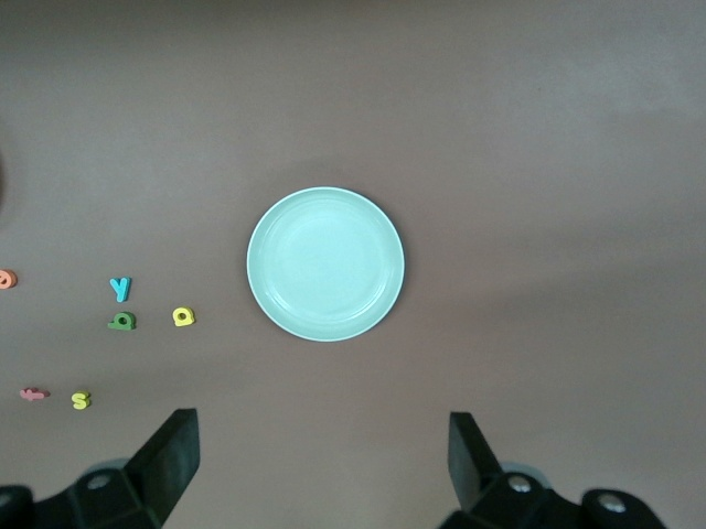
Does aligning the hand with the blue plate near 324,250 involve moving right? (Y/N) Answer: N
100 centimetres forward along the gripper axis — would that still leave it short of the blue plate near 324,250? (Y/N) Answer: N
